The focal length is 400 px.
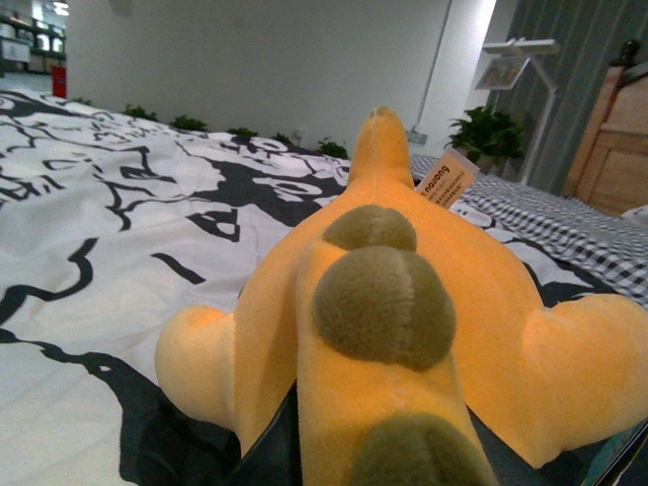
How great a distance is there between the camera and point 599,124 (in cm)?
163.4

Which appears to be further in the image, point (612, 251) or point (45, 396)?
point (612, 251)

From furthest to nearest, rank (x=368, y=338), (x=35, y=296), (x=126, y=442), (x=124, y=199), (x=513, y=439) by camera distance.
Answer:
(x=124, y=199)
(x=35, y=296)
(x=126, y=442)
(x=513, y=439)
(x=368, y=338)

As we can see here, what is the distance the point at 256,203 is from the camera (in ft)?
1.784

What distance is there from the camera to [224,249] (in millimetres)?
366

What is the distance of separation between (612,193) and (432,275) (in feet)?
6.062

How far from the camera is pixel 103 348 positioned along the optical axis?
0.702 feet

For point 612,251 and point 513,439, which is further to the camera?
point 612,251

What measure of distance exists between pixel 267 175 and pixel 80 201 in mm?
409

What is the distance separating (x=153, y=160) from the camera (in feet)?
2.240

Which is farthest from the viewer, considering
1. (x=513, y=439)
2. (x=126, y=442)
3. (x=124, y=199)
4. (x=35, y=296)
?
(x=124, y=199)

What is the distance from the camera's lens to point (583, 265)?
1.841 ft

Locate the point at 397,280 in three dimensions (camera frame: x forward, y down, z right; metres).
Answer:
(0.065, 0.006, 0.012)

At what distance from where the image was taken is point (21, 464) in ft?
0.472

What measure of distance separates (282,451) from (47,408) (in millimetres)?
154

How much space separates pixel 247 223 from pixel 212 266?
11.3cm

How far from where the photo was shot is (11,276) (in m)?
0.264

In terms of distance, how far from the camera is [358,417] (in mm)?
58

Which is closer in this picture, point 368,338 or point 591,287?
point 368,338

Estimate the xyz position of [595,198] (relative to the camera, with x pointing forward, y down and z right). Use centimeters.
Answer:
(161.6, -19.4, 110.0)

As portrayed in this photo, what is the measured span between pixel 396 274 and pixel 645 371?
0.382ft

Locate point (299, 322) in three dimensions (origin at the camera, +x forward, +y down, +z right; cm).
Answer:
(7.7, 1.4, -0.5)
